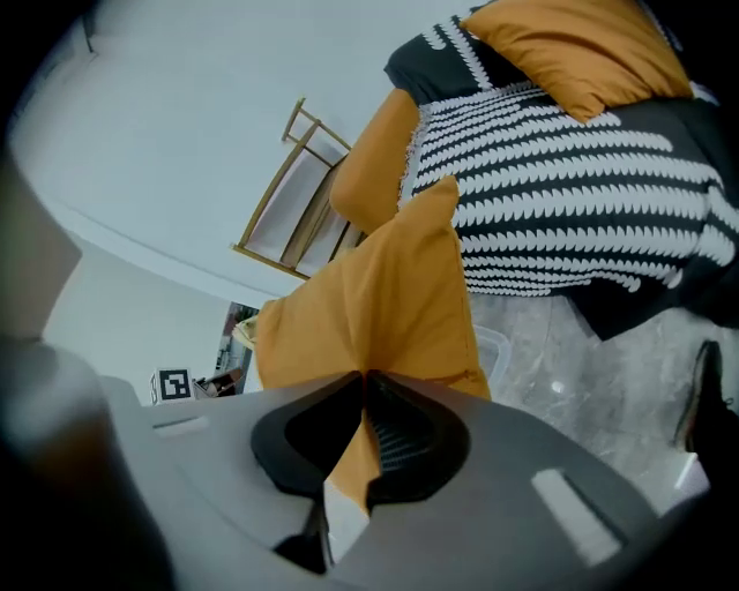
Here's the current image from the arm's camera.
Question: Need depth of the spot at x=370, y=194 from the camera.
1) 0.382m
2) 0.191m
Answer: 1

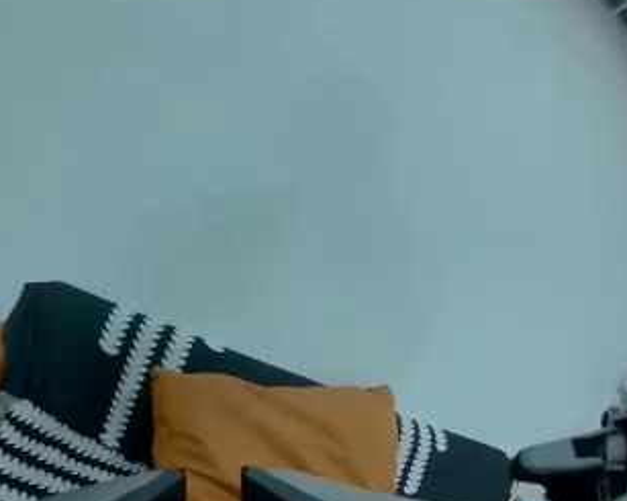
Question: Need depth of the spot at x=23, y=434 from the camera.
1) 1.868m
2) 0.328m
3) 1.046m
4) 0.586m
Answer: 2

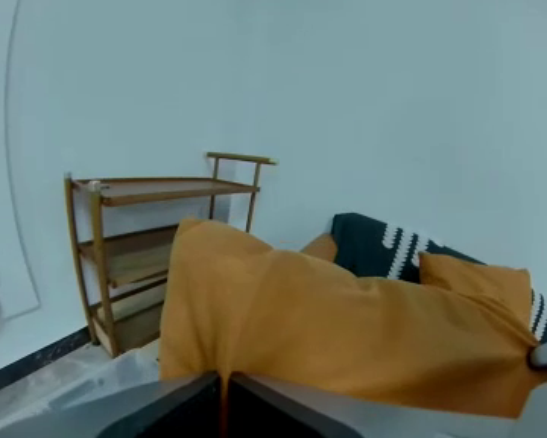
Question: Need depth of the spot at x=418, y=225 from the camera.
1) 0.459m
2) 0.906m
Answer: 2

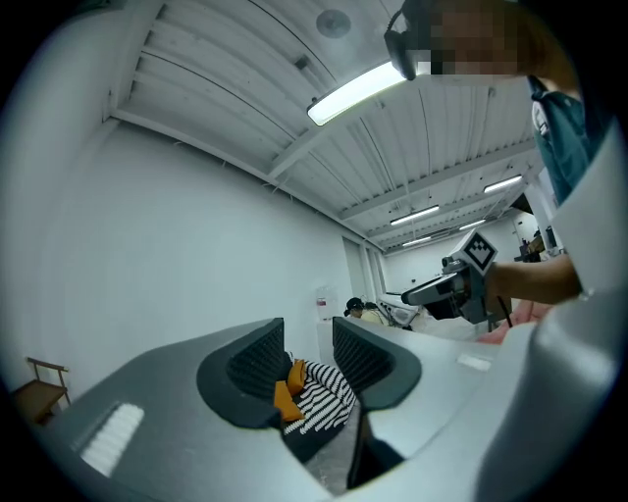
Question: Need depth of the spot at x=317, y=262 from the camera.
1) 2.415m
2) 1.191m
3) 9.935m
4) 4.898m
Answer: 1

